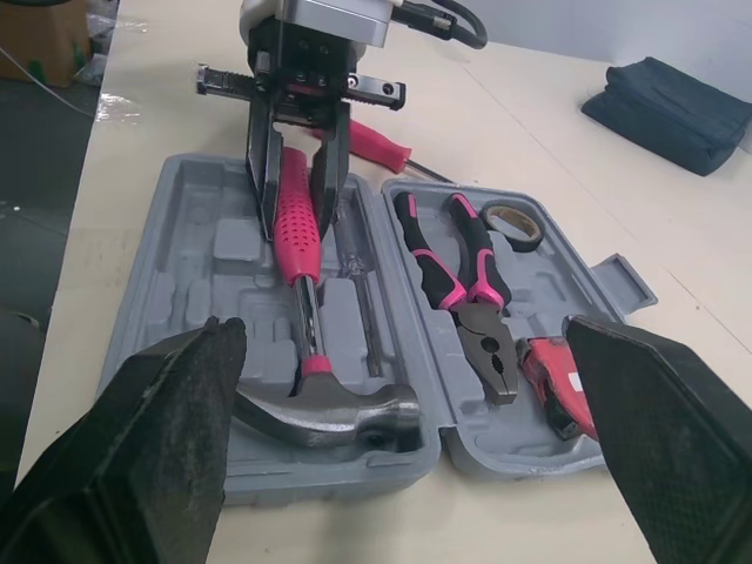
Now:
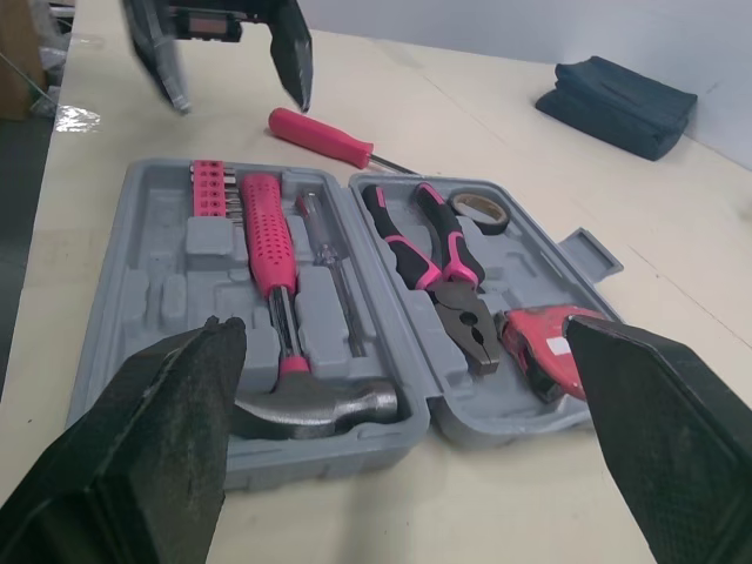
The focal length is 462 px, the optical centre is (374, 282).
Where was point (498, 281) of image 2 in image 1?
[525, 303]
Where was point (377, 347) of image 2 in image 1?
[395, 368]
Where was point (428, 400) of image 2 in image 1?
[440, 430]
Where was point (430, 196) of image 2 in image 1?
[463, 208]
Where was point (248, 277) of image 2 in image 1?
[273, 284]
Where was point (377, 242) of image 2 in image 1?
[404, 256]
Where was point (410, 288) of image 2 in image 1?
[433, 307]
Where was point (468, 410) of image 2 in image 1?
[481, 442]
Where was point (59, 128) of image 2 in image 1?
[100, 119]
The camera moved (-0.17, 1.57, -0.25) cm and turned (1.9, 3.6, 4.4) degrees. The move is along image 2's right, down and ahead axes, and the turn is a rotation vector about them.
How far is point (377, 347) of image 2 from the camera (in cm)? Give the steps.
Match in image 1: (395, 368)
Lens distortion: small
With the camera's turn undone = (395, 368) rotated by (-1.9, -3.6, -4.4) degrees = (373, 383)
Parallax in y = 383 − 347 = 36 px
Pixels from centre = 383 − 282 = 101 px
Depth = (focal length × move down − pixels from centre × move ahead) ÷ parallax = (462 × 1.57 − 101 × (-0.25)) ÷ 36 = (725.34 − (-25.25)) ÷ 36 = 750.59 ÷ 36 = 20.8 cm
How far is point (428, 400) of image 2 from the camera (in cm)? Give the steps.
Match in image 1: (440, 430)
Lens distortion: small
With the camera's turn undone = (440, 430) rotated by (-1.9, -3.6, -4.4) degrees = (423, 441)
Parallax in y = 441 − 400 = 41 px
Pixels from centre = 441 − 282 = 159 px
Depth = (focal length × move down − pixels from centre × move ahead) ÷ parallax = (462 × 1.57 − 159 × (-0.25)) ÷ 41 = (725.34 − (-39.75)) ÷ 41 = 765.09 ÷ 41 = 18.7 cm
